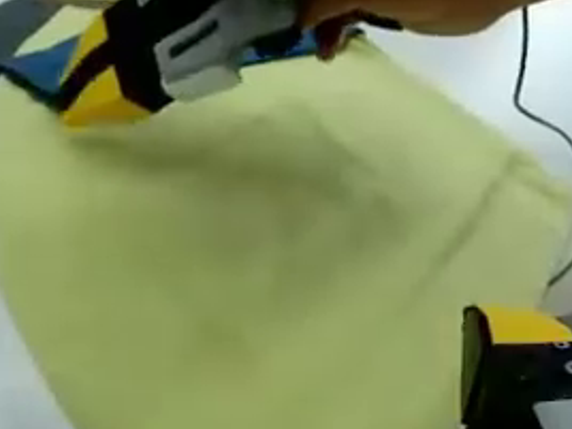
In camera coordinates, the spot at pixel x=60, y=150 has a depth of 0.216m.
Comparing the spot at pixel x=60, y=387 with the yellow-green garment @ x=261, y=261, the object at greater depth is the yellow-green garment @ x=261, y=261.
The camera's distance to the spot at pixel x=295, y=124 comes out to 0.291m.
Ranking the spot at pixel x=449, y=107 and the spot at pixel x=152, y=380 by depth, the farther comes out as the spot at pixel x=449, y=107.
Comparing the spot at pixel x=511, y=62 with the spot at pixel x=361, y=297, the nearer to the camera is the spot at pixel x=361, y=297.
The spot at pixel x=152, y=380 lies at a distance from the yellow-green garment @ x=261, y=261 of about 0.077m.
